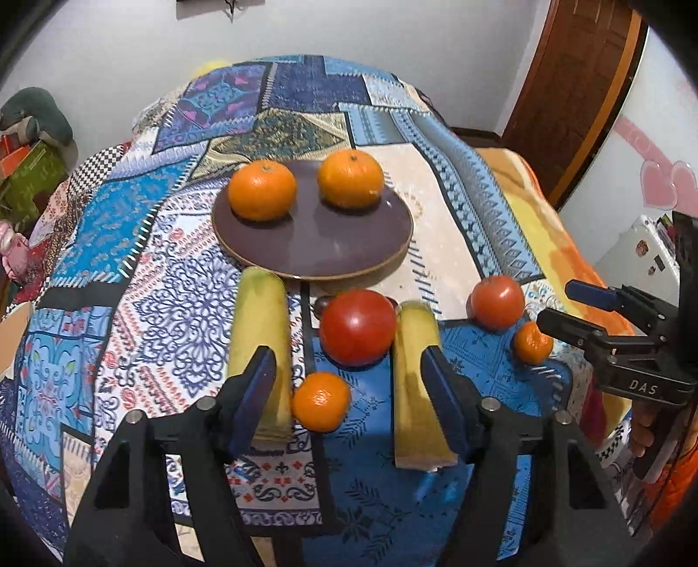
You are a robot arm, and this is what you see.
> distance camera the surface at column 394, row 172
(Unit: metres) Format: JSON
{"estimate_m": 0.325}
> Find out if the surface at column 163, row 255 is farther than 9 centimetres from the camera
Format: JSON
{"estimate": true}
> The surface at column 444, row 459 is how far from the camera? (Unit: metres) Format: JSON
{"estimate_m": 0.109}
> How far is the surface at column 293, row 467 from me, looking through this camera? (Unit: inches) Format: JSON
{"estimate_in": 4.6}
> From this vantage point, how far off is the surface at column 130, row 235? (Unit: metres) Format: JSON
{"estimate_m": 0.218}
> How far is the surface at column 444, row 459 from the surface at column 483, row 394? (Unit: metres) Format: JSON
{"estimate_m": 0.077}
